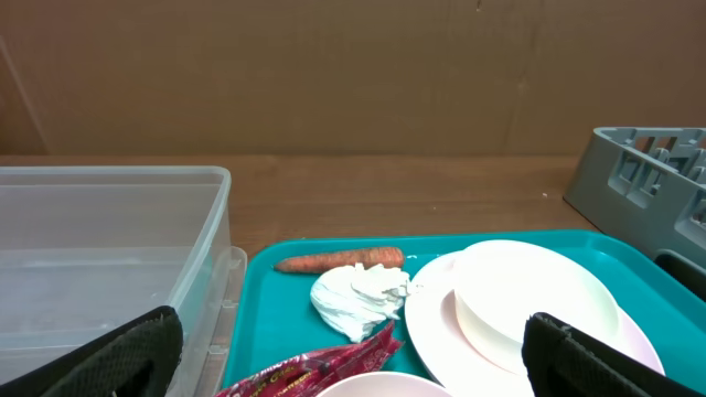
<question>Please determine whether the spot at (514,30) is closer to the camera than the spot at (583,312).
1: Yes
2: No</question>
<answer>2</answer>
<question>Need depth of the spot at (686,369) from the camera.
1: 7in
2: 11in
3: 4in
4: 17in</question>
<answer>2</answer>
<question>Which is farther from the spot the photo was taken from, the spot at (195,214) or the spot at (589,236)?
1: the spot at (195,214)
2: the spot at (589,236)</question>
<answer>2</answer>
